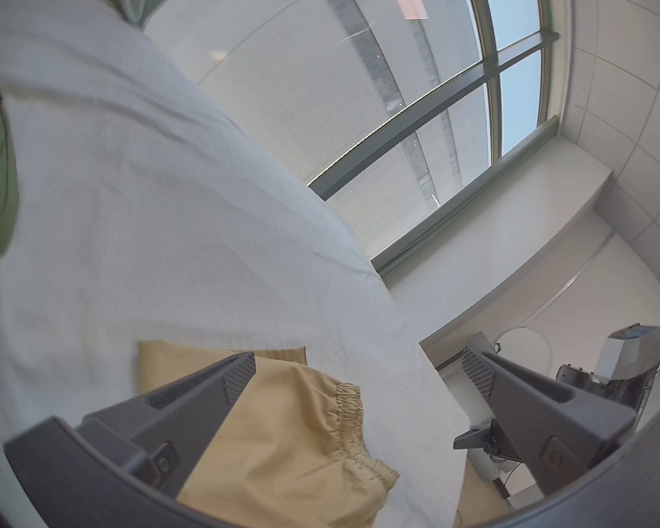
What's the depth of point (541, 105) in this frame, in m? 1.38 meters
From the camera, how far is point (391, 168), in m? 1.46 meters
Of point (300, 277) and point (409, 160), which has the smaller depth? point (300, 277)
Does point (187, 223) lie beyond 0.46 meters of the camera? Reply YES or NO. NO
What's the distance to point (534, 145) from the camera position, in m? 1.51 meters
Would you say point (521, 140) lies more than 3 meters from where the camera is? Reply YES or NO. NO
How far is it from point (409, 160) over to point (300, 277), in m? 1.40 meters
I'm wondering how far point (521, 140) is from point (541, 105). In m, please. 0.57 meters
